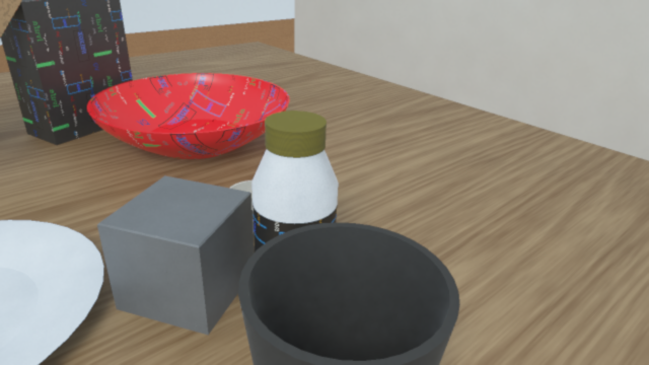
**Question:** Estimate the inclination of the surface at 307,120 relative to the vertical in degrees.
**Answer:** 90°.

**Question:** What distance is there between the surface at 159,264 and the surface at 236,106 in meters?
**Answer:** 0.312 metres.

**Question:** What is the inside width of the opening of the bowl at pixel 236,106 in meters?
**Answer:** 0.183 metres.

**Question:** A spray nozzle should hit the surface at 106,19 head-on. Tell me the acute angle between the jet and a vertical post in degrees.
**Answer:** 90°.

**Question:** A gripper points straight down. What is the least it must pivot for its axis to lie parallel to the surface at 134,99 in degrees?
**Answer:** 44°.

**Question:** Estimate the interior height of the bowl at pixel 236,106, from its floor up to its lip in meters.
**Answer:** 0.040 metres.

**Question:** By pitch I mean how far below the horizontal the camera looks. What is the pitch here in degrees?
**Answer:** 28°.

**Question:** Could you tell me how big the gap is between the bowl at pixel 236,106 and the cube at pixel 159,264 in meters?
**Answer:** 0.094 metres.

